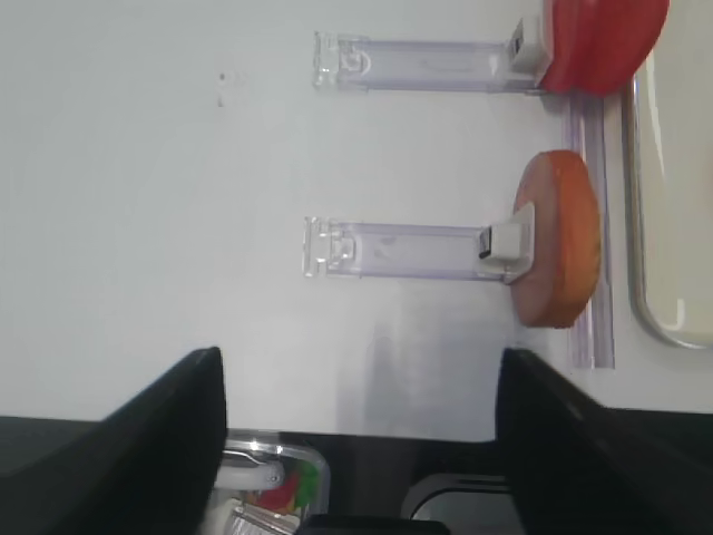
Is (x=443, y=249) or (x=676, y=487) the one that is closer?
(x=676, y=487)

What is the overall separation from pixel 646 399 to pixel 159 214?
32.0cm

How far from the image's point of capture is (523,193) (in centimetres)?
30.8

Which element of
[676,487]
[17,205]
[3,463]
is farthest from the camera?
[17,205]

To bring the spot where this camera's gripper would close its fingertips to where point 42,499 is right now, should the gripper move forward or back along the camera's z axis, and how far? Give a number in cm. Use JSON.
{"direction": "back", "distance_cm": 5.7}

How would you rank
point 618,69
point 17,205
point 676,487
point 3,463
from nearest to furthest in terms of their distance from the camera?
1. point 676,487
2. point 618,69
3. point 3,463
4. point 17,205

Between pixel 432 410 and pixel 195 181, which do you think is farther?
pixel 195 181

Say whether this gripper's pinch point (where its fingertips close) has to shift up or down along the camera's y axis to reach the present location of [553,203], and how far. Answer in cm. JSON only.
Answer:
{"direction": "up", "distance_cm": 4.6}

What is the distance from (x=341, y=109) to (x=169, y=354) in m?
0.19

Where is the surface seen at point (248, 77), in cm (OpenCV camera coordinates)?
(-7.3, -11.1, 36.9)

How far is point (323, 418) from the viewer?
326 mm

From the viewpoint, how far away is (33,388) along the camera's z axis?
336 millimetres

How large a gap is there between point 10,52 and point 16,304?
6.84 inches

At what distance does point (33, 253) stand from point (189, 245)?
0.328 ft

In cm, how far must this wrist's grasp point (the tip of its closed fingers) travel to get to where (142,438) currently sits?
5.2

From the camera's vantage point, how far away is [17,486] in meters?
0.07

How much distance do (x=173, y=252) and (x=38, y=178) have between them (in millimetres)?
104

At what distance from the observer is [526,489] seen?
0.340 feet

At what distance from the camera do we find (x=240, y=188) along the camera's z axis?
1.165 feet

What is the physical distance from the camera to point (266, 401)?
0.33 metres

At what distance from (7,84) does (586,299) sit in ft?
1.27

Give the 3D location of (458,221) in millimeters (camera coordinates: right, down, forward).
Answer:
(64, -13, 349)

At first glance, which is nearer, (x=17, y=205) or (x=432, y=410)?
(x=432, y=410)

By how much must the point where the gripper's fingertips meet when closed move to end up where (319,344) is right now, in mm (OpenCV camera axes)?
(-25, 35, 213)

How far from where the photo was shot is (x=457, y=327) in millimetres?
335

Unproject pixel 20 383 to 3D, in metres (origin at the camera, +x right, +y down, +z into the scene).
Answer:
(-0.206, 0.087, 0.337)

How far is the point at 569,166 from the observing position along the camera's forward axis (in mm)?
260
